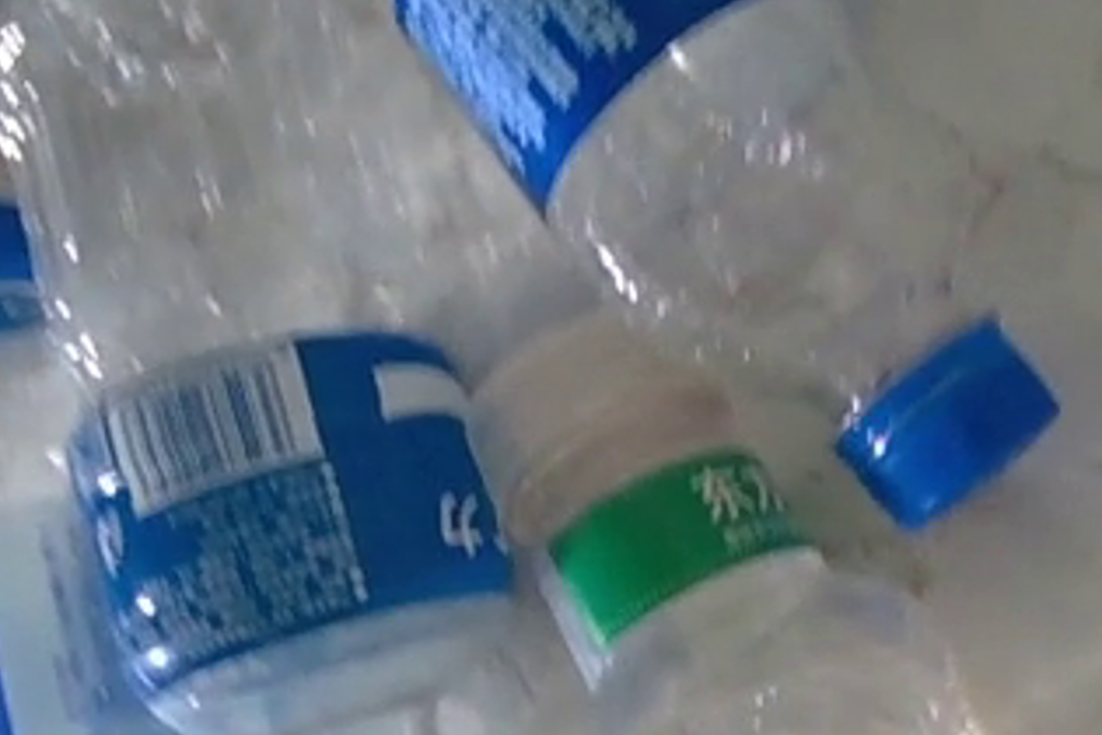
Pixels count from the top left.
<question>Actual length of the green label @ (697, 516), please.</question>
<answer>About 3.5 centimeters, I think.</answer>
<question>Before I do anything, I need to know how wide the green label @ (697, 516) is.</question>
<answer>1.7 centimeters wide.</answer>
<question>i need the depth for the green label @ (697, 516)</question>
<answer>That's 20.3 centimeters.</answer>
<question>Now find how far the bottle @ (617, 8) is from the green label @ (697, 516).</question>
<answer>7.3 centimeters</answer>
